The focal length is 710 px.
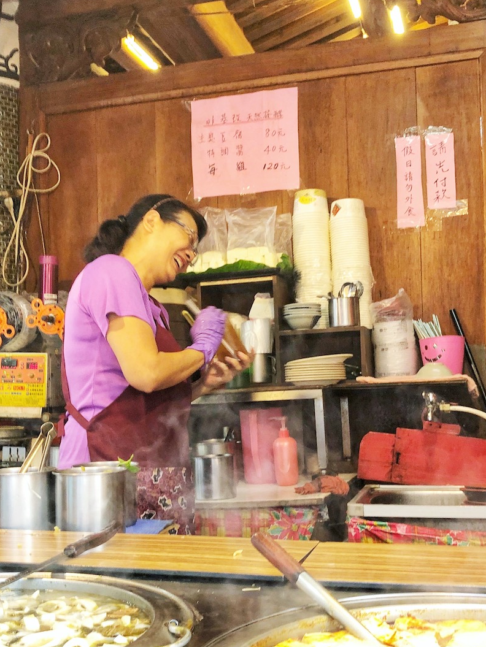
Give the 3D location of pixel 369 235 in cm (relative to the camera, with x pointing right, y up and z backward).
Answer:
(60, 41, -338)

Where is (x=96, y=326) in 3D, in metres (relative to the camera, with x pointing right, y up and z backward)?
(-0.54, -0.01, -2.63)

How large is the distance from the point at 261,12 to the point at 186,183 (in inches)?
34.4

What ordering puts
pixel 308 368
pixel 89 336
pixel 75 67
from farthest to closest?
pixel 75 67 → pixel 308 368 → pixel 89 336

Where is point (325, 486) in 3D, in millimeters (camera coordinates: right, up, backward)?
(318, -630, -2692)

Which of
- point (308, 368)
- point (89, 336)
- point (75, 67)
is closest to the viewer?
point (89, 336)

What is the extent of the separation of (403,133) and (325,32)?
2.04 feet

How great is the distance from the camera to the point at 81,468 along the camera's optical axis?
1.63 metres

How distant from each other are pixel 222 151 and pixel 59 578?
2.77 m

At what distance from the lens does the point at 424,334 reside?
3187mm

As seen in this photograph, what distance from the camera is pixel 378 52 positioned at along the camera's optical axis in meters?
3.41

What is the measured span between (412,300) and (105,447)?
157 cm

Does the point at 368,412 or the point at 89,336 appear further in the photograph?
the point at 368,412

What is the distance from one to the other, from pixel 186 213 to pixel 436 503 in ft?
5.90

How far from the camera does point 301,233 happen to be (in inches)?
132

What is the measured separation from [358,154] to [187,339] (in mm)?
1204

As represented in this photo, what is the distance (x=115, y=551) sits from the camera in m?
1.35

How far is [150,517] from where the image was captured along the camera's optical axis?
7.18 ft

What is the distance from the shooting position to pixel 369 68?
3.42 metres

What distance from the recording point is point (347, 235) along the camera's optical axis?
3.30 metres

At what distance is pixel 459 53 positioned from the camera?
10.7 feet

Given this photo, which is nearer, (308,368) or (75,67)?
(308,368)
